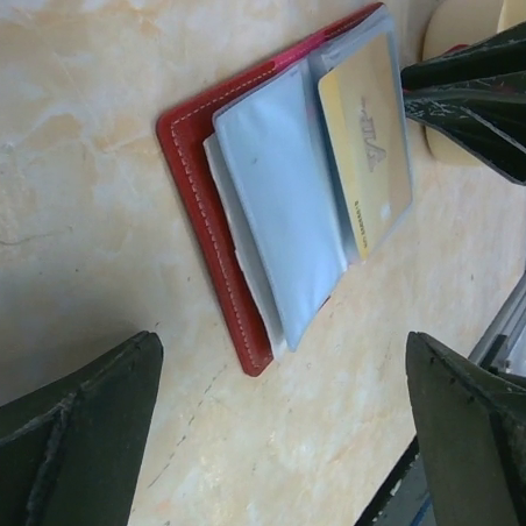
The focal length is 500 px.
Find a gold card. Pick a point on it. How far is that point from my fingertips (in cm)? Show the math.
Where the fingertips would meet: at (279, 344), depth ≈ 14.9 cm
Gold card: at (359, 87), depth ≈ 20.7 cm
Ahead = object depth - fingertip depth = 20.7 - 14.9 = 5.8 cm
Right of the fingertips ≈ 3.3 cm
Down from the fingertips ≈ -9.8 cm
Total distance = sqrt(ahead^2 + right^2 + down^2) = sqrt(5.8^2 + 3.3^2 + (-9.8)^2) = 11.9 cm
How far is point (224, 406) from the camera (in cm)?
18.8
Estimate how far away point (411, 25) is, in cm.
28.0
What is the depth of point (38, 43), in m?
0.113
